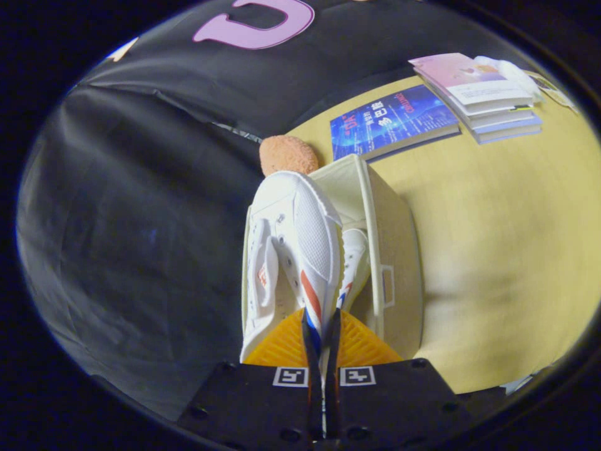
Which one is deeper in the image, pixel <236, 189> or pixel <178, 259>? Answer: My answer is pixel <236, 189>.
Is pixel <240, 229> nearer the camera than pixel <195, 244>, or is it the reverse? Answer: Pixel <195, 244> is closer.
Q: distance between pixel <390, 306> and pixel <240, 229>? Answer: Somewhere around 63.9 centimeters.
